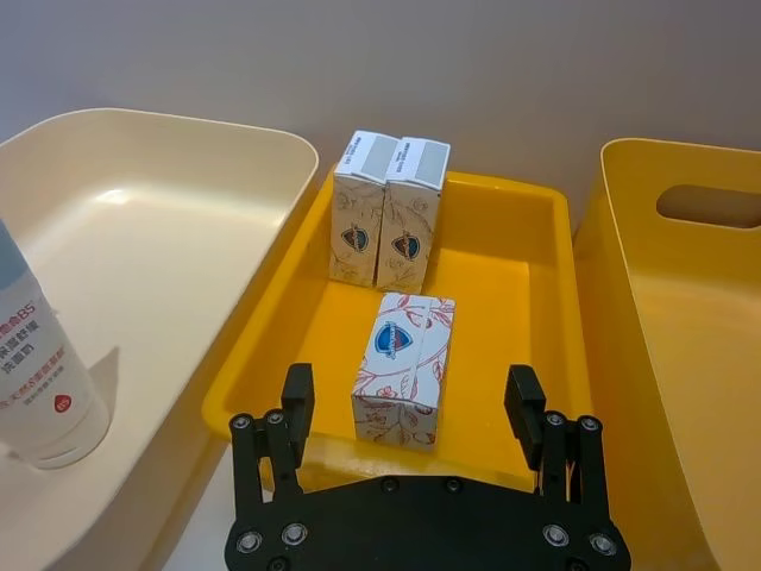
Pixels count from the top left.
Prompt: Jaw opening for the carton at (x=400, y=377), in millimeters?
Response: 34 mm.

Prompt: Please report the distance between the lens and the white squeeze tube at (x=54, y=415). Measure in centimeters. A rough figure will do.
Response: 24 cm.

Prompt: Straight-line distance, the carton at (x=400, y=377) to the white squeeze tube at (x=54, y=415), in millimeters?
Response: 185 mm.

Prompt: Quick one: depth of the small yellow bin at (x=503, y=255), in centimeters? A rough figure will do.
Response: 39 cm.

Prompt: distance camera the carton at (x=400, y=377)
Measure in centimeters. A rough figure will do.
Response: 19 cm.

